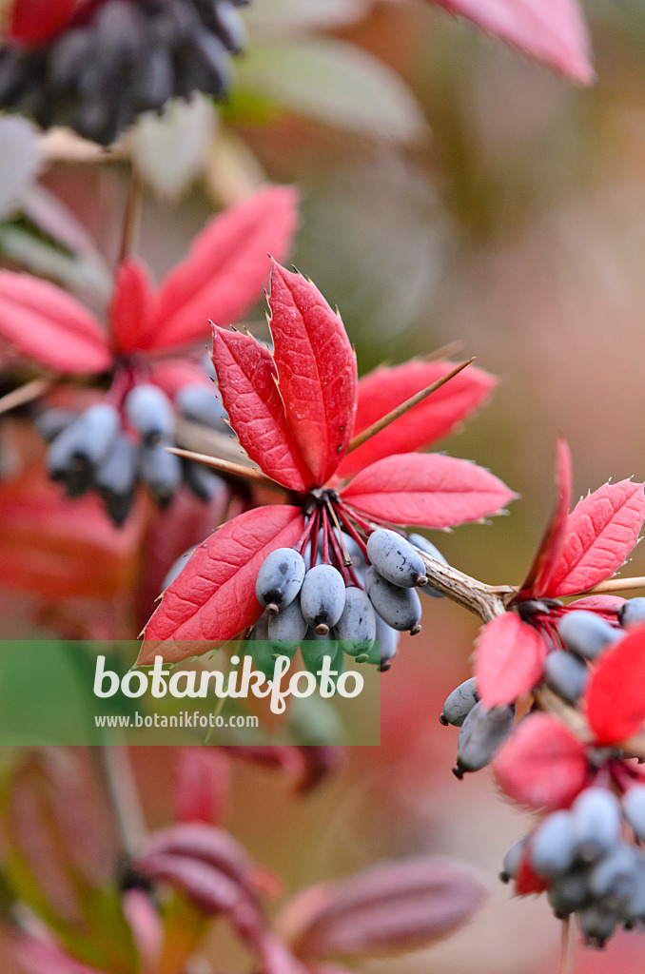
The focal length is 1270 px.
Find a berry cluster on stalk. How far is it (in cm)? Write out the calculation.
Position in the image: (341, 589)
Opposite edges: (251, 632), (437, 550)
Size in pixels = sqrt((437 - 251)^2 + (632 - 550)^2) = 203 px
Real size: about 2.1 cm
Distance = focal length * real size / size in pixels = 1270 * 2.1 / 203 = 13.1 cm
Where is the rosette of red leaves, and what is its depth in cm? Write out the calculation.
Position in the image: (317, 462)
Opposite edges: (147, 661), (407, 363)
Size in pixels = sqrt((407 - 147)^2 + (661 - 363)^2) = 395 px
Real size: about 4.2 cm
Distance = focal length * real size / size in pixels = 1270 * 4.2 / 395 = 13.5 cm
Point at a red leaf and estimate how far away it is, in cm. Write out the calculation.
Position in the image: (312, 371)
Opposite edges: (294, 274), (329, 477)
Size in pixels = sqrt((329 - 294)^2 + (477 - 274)^2) = 206 px
Real size: about 2.2 cm
Distance = focal length * real size / size in pixels = 1270 * 2.2 / 206 = 13.6 cm
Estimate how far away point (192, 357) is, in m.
0.183
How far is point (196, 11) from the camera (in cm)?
17.2
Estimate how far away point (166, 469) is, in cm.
16.1
